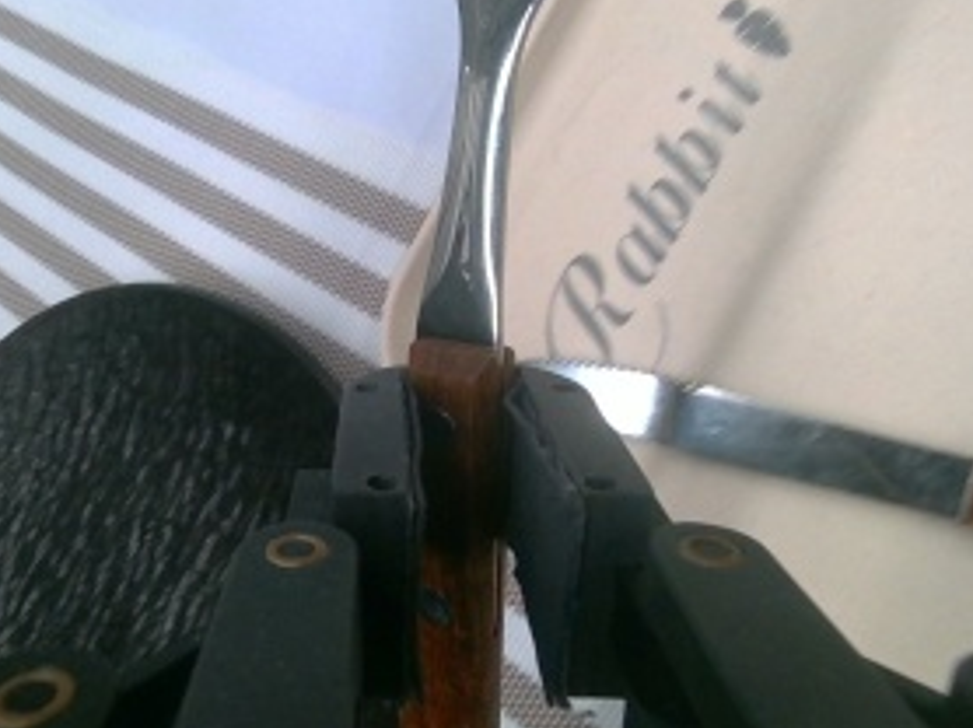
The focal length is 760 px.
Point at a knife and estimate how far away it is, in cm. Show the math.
Pixel: (698, 418)
Endpoints: (822, 485), (838, 424)
Span in pixels = √((838 − 822)² + (485 − 424)²) = 63 px
True span ≈ 1.4 cm
Depth = focal length × true span / span in pixels = 760 × 1.4 / 63 = 16.9 cm
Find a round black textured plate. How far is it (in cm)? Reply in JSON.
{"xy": [127, 432], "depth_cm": 23.9}
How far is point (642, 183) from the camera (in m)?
0.189
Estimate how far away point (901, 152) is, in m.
0.166
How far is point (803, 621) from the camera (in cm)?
6.1
